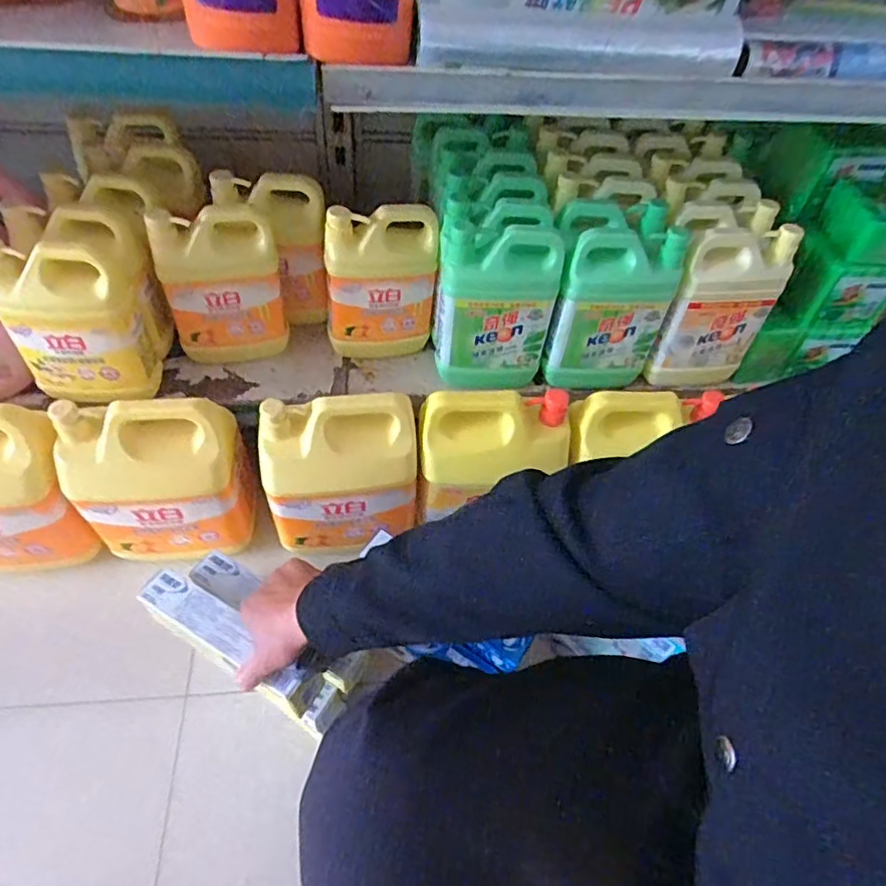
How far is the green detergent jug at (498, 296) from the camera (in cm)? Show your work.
Edges: (509, 225), (508, 389)
Real span ~ 21.6 cm
Span in pixels = sqrt((509 - 508)**2 + (389 - 225)**2) = 164 px
Focal length ~ 600 px
Depth = focal length * real span / span in pixels = 600 * 21.6 / 164 = 79.0 cm
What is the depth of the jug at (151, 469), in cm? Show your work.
Edges: (56, 476), (254, 476)
Real span ~ 25.3 cm
Span in pixels = 254 - 56 = 198 px
Depth = focal length * real span / span in pixels = 600 * 25.3 / 198 = 76.7 cm
